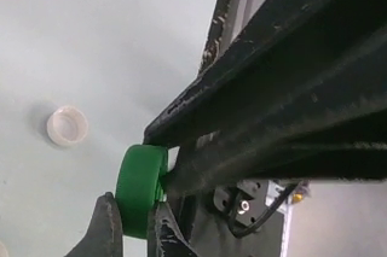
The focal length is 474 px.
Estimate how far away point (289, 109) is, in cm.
12.6
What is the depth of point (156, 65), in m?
0.47
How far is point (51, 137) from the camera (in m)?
0.38
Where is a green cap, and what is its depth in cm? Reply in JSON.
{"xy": [143, 187], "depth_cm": 13.9}
